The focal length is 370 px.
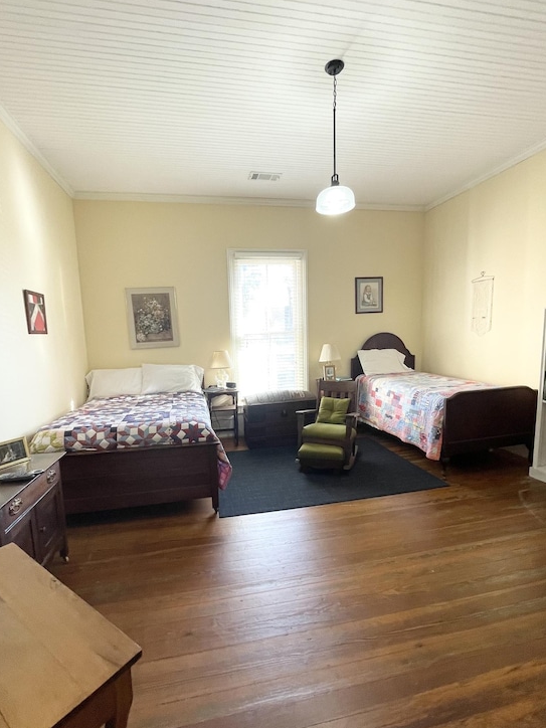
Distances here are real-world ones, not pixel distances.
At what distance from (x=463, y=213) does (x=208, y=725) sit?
532 centimetres

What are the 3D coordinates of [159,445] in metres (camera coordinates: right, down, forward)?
(-0.85, 0.62, 2.70)

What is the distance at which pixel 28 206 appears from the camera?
3.14 meters

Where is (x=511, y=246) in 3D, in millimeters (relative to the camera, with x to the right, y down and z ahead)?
(2501, -1215, 4052)

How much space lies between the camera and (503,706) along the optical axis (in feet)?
4.41

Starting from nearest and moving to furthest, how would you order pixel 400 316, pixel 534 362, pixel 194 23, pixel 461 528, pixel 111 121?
pixel 194 23 → pixel 461 528 → pixel 111 121 → pixel 534 362 → pixel 400 316

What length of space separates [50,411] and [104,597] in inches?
76.2

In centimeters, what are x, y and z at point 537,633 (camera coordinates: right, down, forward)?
(122, 125, 167)

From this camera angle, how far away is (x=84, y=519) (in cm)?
275

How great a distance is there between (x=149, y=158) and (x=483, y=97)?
9.48 ft

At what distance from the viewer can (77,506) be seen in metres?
2.61

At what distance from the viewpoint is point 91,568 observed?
7.05 feet

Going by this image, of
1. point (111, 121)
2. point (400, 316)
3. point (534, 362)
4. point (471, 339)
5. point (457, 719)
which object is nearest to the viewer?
point (457, 719)

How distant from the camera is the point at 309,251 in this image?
5.09 m

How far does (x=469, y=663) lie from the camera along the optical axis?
1.52 metres

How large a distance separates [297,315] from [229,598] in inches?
149

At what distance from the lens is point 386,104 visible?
3011mm

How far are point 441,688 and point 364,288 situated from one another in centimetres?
458

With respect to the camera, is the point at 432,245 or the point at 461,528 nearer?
the point at 461,528

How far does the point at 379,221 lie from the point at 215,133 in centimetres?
280

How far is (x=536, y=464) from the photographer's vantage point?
340cm

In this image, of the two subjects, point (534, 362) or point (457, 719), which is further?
point (534, 362)
